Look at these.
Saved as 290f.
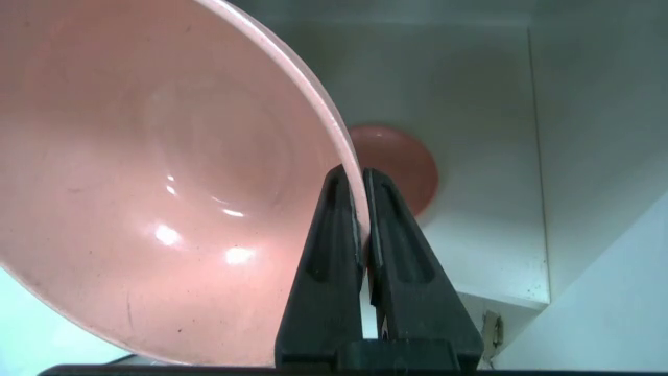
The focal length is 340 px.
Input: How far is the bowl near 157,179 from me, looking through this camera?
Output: 16.5 centimetres.
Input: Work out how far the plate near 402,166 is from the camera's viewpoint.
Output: 42.9 centimetres.
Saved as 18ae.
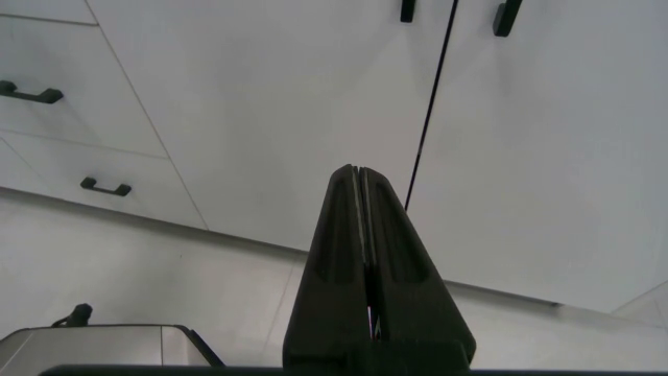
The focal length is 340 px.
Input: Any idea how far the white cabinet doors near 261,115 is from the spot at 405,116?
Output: 19.0 centimetres.
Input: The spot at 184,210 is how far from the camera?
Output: 69.6 centimetres.
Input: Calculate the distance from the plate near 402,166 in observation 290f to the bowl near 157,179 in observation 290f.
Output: 31.7 centimetres.
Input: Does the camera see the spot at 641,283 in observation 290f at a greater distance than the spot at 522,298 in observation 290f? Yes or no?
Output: No.
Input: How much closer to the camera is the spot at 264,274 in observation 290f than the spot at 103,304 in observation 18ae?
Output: 57.7 centimetres.
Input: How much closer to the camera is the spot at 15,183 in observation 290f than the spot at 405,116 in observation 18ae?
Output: 27.8 centimetres.
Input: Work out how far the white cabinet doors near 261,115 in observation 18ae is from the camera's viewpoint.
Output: 45.6 centimetres.
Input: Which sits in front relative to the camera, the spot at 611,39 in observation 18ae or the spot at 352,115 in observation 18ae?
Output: The spot at 611,39 in observation 18ae.
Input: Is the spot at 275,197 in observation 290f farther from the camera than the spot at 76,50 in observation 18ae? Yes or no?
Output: No.
